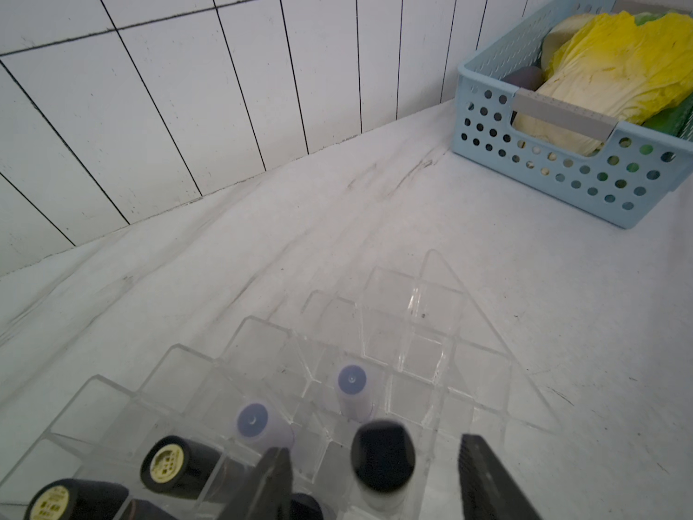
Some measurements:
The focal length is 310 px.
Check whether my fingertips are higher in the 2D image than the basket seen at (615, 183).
no
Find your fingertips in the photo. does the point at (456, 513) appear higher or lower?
lower
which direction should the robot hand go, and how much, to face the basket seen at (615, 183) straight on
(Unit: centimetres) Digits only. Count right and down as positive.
(21.4, -3.9)
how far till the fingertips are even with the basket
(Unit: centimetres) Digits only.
20.4
